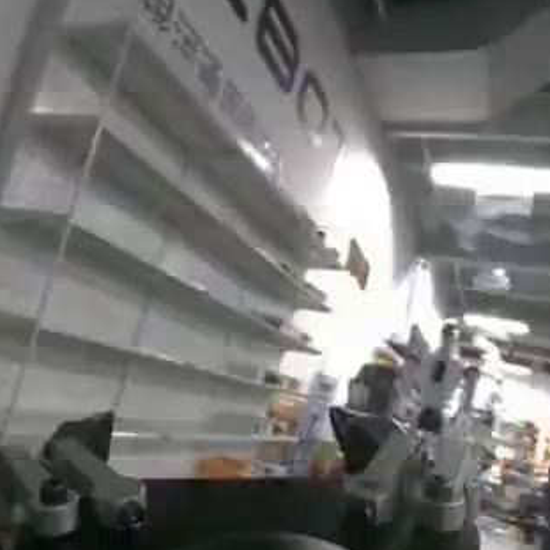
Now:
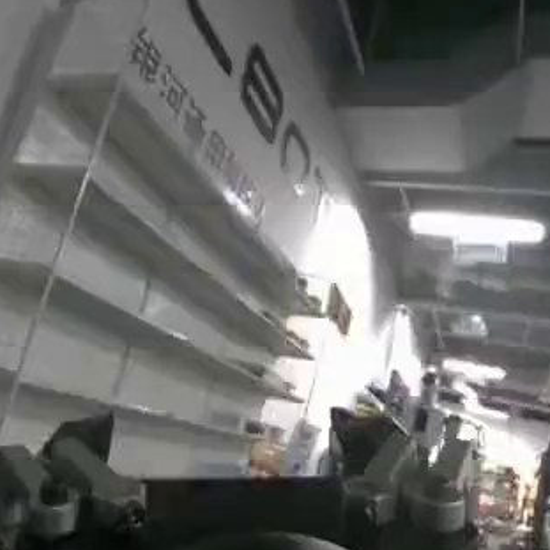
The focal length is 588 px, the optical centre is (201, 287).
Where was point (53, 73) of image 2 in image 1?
[65, 20]
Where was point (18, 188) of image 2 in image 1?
[33, 138]
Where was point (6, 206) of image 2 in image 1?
[22, 156]
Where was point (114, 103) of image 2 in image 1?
[126, 52]
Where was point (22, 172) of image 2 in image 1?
[36, 122]
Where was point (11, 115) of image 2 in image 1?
[24, 65]
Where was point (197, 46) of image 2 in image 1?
out of view
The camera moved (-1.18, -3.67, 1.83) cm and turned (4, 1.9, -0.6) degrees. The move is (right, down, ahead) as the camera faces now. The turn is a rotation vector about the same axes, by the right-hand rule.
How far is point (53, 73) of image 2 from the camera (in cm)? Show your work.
In image 1: (65, 20)
Lens distortion: small
Without the rotation = (65, 20) rotated by (-4, -1.9, 0.6) degrees = (51, 65)
Parallax in y = 65 - 73 = -8 px, too small to triangulate
Estimated depth ~ 188.5 cm
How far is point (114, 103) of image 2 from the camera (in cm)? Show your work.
In image 1: (126, 52)
Lens distortion: small
Without the rotation = (126, 52) rotated by (-4, -1.9, 0.6) degrees = (110, 97)
Parallax in y = 97 - 103 = -6 px, too small to triangulate
Estimated depth ~ 184.0 cm
